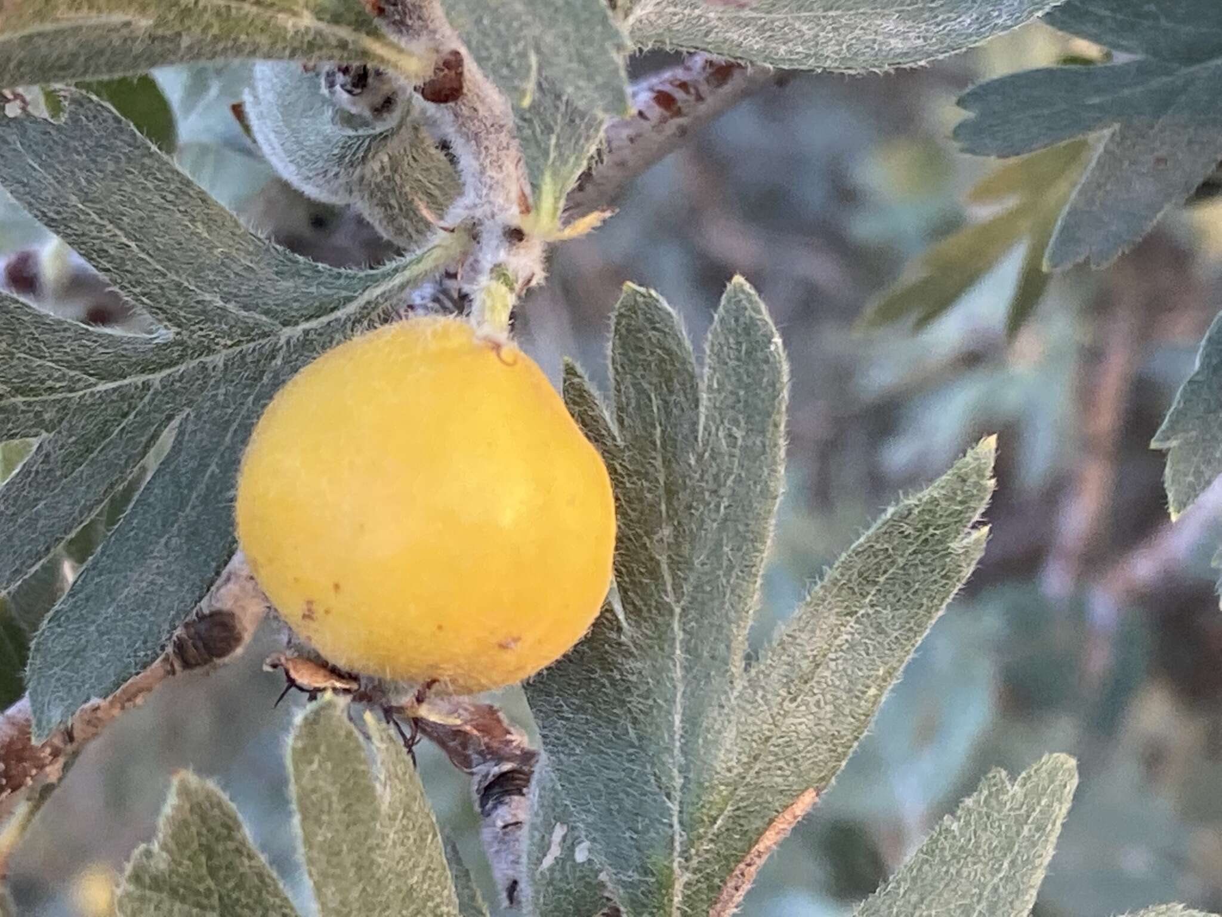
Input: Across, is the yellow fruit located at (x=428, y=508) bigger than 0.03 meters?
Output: no
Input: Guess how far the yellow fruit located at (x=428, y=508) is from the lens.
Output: 3 inches
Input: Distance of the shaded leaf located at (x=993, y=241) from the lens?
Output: 5 inches
